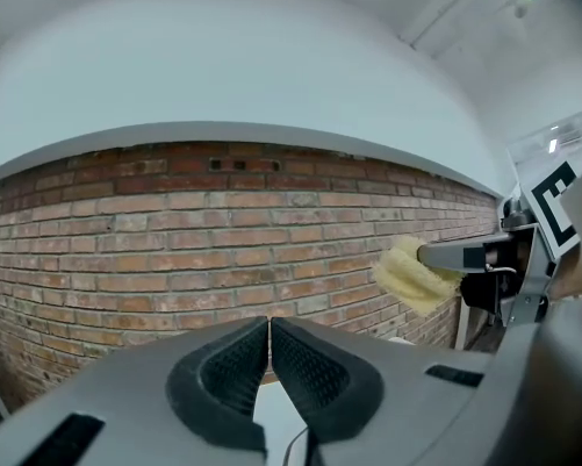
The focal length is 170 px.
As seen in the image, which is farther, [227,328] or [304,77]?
[304,77]

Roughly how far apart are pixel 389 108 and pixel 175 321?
3.511 ft

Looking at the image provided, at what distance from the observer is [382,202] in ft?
2.303

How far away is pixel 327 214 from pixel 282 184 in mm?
181

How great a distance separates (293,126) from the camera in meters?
0.426

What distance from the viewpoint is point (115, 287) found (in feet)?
1.114

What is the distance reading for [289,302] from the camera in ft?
1.703

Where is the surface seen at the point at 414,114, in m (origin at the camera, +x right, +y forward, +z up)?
(0.605, 0.669, 0.556)

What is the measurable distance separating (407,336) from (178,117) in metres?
1.190

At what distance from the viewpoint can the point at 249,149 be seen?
0.519 metres

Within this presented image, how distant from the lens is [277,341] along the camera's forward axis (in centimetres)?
9.8

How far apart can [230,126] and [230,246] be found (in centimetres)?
32.7

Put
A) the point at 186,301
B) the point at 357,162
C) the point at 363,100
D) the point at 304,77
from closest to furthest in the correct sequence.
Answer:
the point at 186,301, the point at 304,77, the point at 363,100, the point at 357,162

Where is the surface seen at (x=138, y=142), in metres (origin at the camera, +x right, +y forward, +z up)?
(-0.413, 0.344, 0.256)

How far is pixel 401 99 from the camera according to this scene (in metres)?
0.648

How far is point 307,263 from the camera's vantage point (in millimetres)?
552

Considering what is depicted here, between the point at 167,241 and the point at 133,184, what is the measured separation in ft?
0.690

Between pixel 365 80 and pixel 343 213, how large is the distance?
0.567 metres

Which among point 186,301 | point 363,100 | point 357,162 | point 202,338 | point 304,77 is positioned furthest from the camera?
point 357,162

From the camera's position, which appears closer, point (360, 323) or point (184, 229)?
point (184, 229)

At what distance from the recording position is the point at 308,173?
1.927 ft

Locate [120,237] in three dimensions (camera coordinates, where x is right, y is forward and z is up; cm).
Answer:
(-47.8, 35.9, -1.5)

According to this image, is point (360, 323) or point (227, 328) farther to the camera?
point (360, 323)
